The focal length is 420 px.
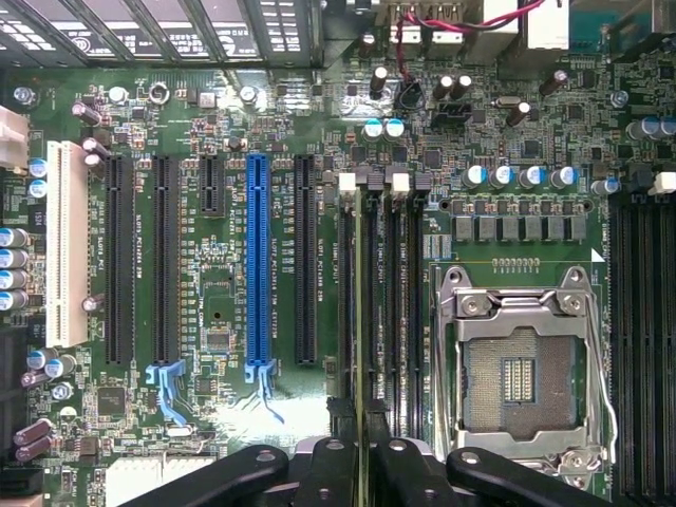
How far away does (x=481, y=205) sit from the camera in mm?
188

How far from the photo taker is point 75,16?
15.0 centimetres

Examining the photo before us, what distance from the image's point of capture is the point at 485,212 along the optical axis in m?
0.188

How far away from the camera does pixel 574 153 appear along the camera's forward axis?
19.0 cm

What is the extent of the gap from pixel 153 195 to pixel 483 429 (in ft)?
0.589

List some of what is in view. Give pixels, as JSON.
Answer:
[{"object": "ram", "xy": [358, 317]}]

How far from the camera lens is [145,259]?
184 millimetres

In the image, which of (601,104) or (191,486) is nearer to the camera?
(191,486)

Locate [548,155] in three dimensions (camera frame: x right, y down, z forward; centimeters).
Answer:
(9.7, -4.7, 19.0)

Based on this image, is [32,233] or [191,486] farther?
[32,233]

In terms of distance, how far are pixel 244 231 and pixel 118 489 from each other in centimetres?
12.1

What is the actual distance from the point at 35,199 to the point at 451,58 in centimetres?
19.6

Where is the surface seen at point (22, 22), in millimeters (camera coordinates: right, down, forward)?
(-118, -88, 154)

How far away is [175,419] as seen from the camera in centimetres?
16.9

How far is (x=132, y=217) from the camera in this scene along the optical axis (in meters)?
0.183

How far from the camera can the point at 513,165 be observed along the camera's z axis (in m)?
0.189

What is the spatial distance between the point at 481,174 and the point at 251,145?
0.336 ft
